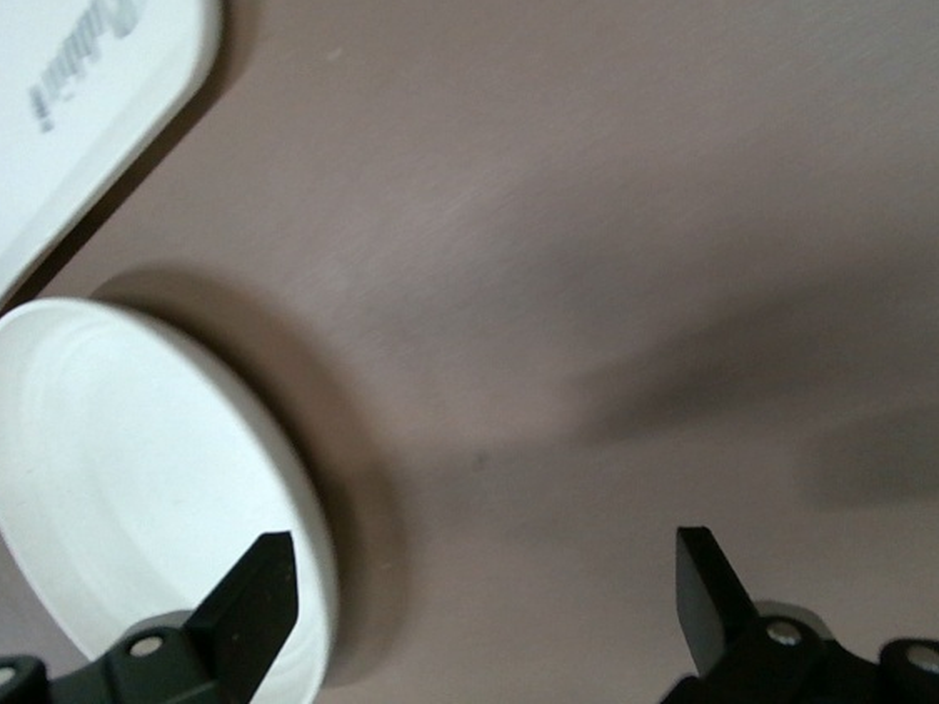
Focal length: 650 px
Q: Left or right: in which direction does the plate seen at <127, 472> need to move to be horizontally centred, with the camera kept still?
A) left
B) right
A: B
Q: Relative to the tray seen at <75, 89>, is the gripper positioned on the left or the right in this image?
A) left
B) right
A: B
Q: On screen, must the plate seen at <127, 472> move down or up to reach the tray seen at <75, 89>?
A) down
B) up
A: B
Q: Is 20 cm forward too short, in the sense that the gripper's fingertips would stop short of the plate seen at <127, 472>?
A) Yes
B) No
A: B
